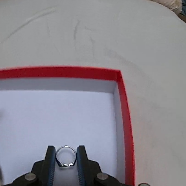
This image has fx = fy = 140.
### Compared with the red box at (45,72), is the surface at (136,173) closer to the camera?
Yes.

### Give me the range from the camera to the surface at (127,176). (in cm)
10 centimetres.

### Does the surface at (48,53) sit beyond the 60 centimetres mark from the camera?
No.

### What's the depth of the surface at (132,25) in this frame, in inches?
15 inches.

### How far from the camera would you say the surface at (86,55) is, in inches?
10 inches.

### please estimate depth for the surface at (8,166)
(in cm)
11 centimetres.

